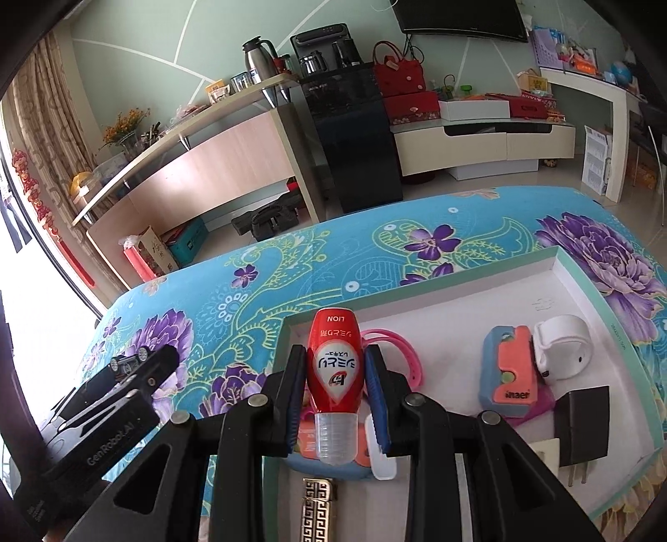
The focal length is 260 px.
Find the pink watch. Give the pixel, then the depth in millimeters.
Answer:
[414,366], 171 millimeters

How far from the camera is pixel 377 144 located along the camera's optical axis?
3.356 feet

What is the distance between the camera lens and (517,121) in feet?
2.92

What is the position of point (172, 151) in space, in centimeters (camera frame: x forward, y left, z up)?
(124.7, 103.3, 87.6)

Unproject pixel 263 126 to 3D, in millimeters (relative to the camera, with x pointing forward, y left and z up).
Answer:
(1080, 351, 811)

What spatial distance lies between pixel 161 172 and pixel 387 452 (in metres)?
1.68

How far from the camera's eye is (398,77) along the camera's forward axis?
950mm

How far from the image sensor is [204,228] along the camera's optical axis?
1.63 m

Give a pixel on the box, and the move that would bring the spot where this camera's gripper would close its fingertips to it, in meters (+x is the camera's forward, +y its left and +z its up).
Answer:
[417, 308], offset (0.095, -0.076, 0.017)

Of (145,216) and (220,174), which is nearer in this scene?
(220,174)

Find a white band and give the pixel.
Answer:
[560, 346]

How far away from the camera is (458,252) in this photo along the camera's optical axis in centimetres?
25.6

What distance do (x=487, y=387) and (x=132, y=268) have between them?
169.2 cm

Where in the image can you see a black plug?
(581, 425)

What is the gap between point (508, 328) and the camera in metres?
0.16

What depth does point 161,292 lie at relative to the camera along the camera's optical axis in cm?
40.3

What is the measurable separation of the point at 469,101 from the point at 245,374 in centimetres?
144.2

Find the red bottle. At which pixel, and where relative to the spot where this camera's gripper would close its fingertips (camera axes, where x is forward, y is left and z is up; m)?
(335,367), offset (-0.026, 0.000, 0.003)

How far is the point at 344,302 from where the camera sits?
22.3 centimetres

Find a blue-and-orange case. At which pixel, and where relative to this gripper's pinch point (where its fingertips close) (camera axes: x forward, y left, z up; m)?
[506,370], offset (0.004, -0.114, -0.019)

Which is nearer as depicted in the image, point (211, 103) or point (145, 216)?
point (211, 103)

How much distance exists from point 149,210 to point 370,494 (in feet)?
6.02

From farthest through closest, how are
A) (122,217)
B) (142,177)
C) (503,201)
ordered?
(142,177) → (122,217) → (503,201)
